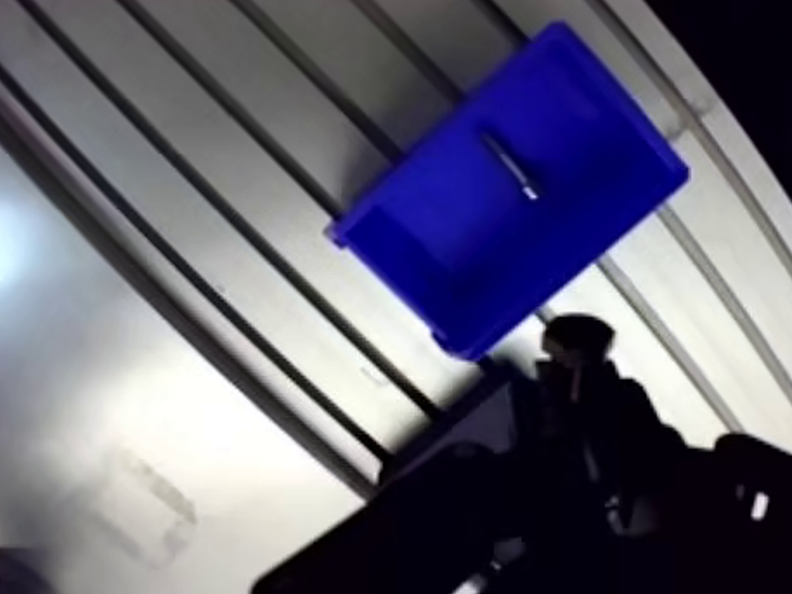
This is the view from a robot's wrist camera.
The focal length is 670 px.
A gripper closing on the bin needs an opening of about 10 cm.
